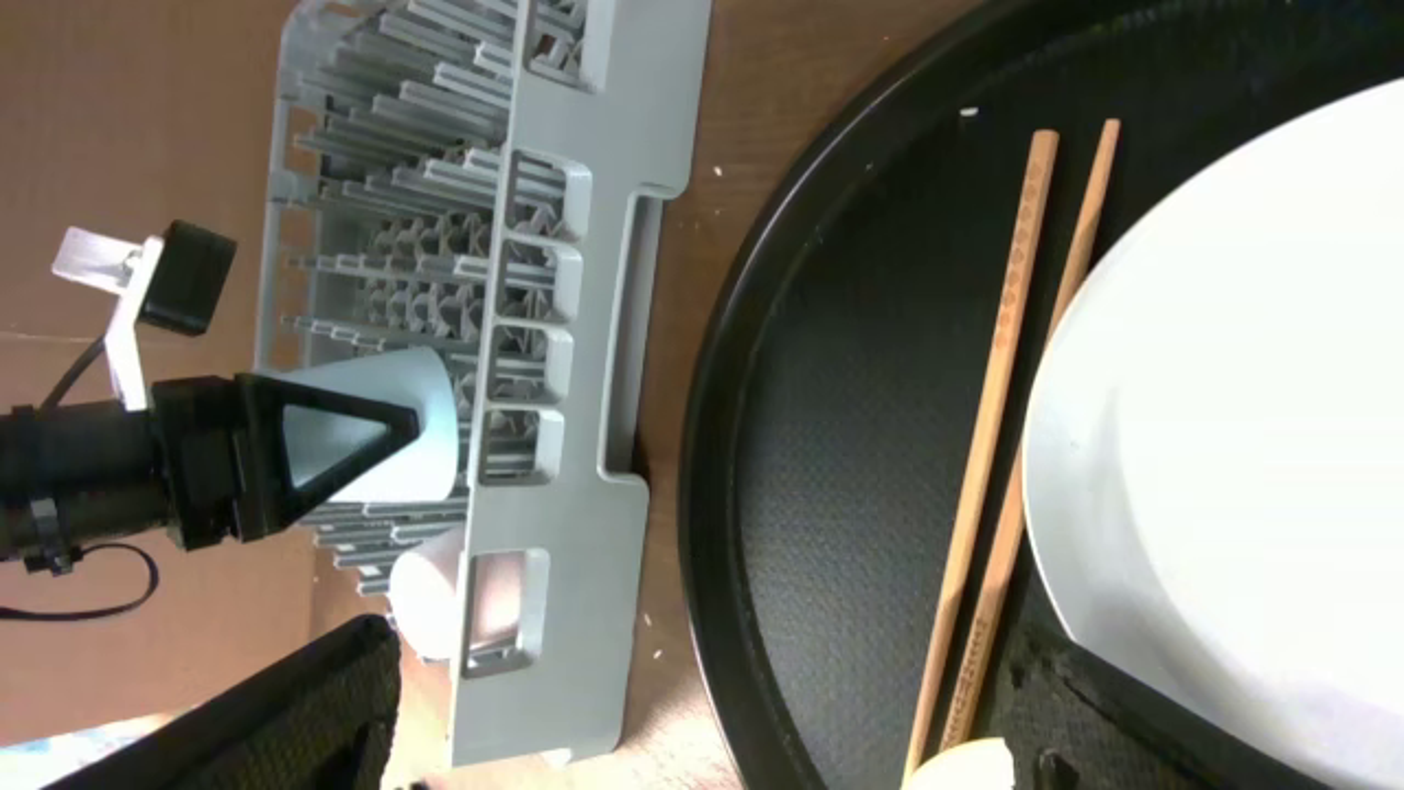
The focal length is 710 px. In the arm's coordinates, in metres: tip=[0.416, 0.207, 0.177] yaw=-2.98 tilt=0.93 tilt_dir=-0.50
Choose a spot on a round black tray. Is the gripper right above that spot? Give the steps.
Round black tray: at (841, 365)
Going straight down, the gripper lands at: (1120, 544)
Offset right in the image ≈ -0.106 m
Offset up in the image ≈ 0.065 m
Image right, in the arm's axes = (cos(yaw), sin(yaw)) = (cos(-2.98), sin(-2.98)) = (-0.987, -0.161)
Image up, in the arm's axes = (-sin(yaw), cos(yaw)) = (0.161, -0.987)
Move = offset right × image right + offset up × image up = -0.106 × (-0.987, -0.161) + 0.065 × (0.161, -0.987) = (0.115, -0.047) m
Goal = tip + move = (0.416, 0.207) + (0.115, -0.047) = (0.531, 0.160) m
Distance to move = √(0.115² + (-0.047)²) = 0.124 m
Lined up (within 0.02 m)? 0.124 ≥ 0.02, so no
